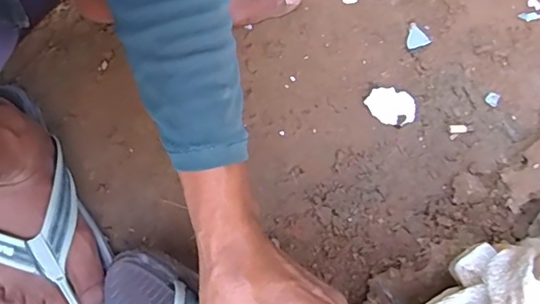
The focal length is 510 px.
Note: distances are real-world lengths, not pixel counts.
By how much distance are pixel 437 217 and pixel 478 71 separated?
0.175 meters

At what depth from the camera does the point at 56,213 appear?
0.462 meters

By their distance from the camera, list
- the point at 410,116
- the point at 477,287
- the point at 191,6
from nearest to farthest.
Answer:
the point at 191,6 → the point at 477,287 → the point at 410,116

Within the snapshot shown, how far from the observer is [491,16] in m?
0.553

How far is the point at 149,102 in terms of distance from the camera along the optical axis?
1.083 ft

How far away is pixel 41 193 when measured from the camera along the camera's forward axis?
460 millimetres

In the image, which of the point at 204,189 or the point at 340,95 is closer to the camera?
the point at 204,189

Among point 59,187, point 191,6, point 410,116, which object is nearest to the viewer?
point 191,6

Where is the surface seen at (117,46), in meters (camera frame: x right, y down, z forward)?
(-0.170, -0.119, 0.574)

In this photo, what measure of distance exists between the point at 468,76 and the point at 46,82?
18.17 inches

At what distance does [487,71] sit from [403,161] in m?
0.144

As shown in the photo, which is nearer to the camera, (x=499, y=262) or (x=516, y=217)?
(x=499, y=262)

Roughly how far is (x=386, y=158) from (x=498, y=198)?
115 millimetres

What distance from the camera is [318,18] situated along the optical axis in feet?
1.867

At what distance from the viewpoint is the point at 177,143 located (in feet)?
1.053

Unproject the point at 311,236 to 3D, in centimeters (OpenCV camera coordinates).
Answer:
(4.1, 8.0, 49.1)

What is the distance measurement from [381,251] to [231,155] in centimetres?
22.2

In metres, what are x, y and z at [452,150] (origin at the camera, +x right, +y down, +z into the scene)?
(0.192, -0.002, 0.521)

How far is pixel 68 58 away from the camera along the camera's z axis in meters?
0.574

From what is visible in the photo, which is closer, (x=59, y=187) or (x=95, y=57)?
(x=59, y=187)

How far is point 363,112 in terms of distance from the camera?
1.762 ft

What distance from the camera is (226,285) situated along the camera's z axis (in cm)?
31.5

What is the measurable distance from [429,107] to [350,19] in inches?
5.45
